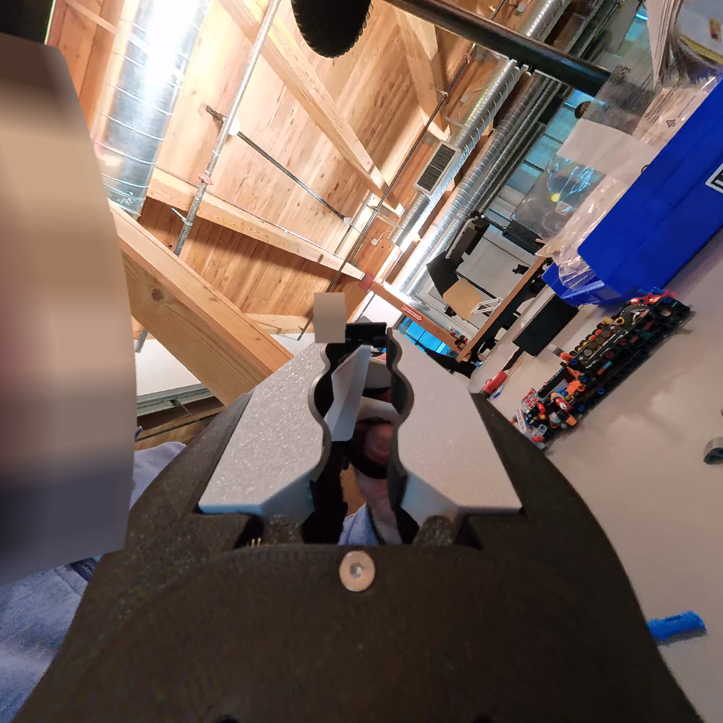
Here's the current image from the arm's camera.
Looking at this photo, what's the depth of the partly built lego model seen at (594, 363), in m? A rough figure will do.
Roughly 0.30 meters

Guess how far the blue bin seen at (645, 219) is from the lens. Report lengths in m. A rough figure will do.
Roughly 0.34 meters

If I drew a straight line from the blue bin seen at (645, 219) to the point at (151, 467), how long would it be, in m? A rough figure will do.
Roughly 0.63 meters

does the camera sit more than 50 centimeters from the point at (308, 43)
Yes

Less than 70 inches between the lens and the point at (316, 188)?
No

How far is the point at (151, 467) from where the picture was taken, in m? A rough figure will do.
Roughly 0.34 meters

